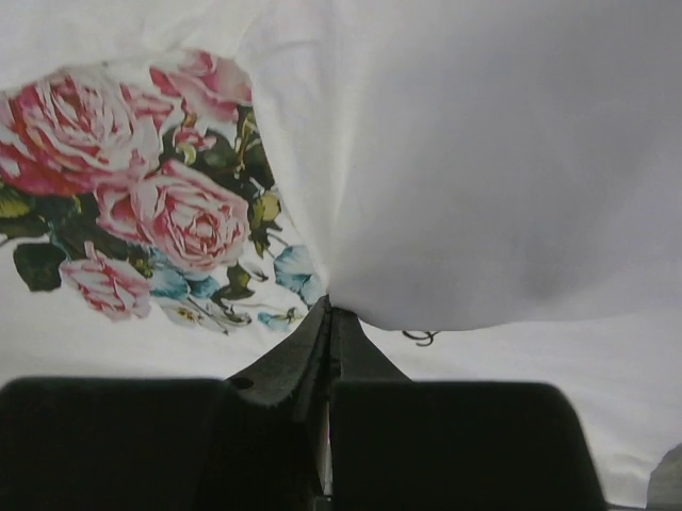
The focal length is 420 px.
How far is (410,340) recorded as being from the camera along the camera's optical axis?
0.231 metres

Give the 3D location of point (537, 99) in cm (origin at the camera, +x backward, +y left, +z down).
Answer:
(-14.3, -6.5, -5.3)

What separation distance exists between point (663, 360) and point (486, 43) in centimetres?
19.6

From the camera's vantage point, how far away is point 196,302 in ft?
0.757

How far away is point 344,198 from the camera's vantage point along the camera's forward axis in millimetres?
168

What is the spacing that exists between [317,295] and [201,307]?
0.223ft

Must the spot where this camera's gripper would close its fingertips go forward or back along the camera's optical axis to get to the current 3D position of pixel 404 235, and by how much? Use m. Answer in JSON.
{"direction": "forward", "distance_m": 0.024}

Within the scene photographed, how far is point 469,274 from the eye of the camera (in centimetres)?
18.7

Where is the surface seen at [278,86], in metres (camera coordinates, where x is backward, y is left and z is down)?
(-0.148, 0.025, -0.059)

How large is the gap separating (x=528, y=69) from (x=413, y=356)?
15.9cm

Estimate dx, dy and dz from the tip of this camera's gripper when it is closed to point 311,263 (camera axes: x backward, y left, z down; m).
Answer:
(-0.053, 0.013, -0.014)

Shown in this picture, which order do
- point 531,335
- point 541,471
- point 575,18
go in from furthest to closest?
point 531,335, point 575,18, point 541,471

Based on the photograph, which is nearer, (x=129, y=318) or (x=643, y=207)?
(x=643, y=207)

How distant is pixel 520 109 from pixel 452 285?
79 millimetres

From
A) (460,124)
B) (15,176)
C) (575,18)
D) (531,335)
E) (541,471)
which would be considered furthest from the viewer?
(531,335)

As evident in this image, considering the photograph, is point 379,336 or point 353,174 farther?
point 379,336

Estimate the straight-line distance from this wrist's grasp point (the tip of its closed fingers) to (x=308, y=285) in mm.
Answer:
65

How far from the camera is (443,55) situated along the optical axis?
0.445 ft

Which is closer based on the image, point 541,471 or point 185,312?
point 541,471

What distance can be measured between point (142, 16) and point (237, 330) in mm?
163

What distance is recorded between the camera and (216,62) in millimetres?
145

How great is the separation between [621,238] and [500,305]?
0.060 meters

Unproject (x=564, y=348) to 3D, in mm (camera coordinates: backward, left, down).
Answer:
(-229, -118, 53)

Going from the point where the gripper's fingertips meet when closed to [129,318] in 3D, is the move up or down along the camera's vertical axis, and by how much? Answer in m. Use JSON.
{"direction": "down", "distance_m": 0.021}

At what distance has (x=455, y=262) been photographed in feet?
0.599

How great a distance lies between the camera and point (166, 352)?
10.54 inches

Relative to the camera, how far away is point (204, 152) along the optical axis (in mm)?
168
